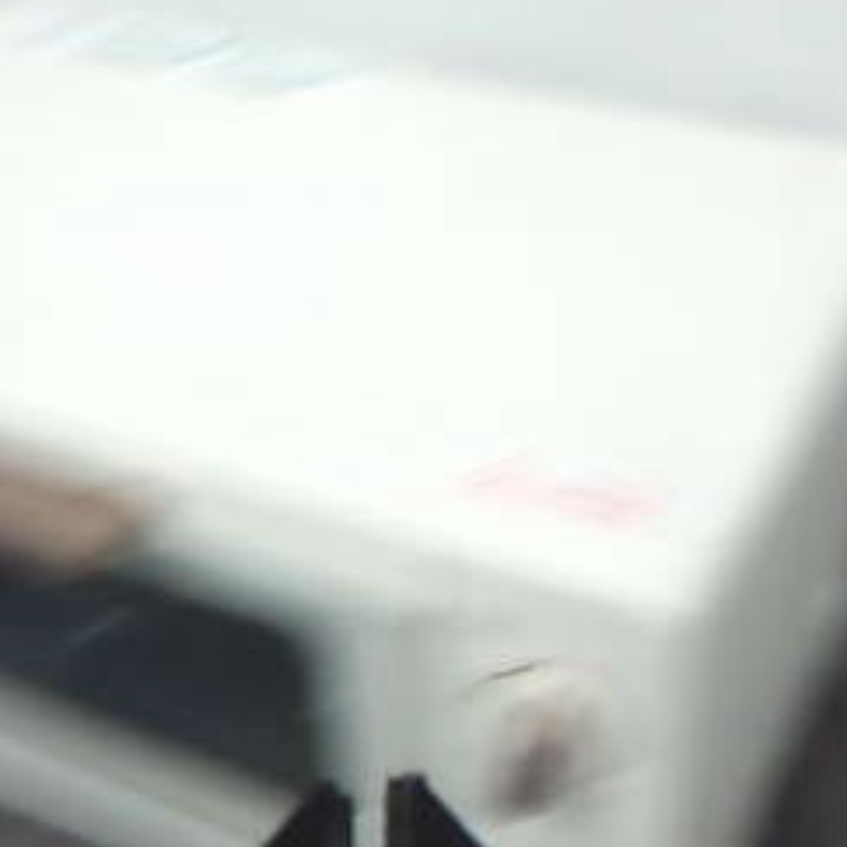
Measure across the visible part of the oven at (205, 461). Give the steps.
Physical size ≈ 28.8 cm
Endpoints: (102, 845), (315, 58)
Size in the image = √((315 − 102)² + (845 − 58)²) = 815 px
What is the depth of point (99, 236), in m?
0.483
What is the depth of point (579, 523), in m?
0.368
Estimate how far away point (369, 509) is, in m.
0.380
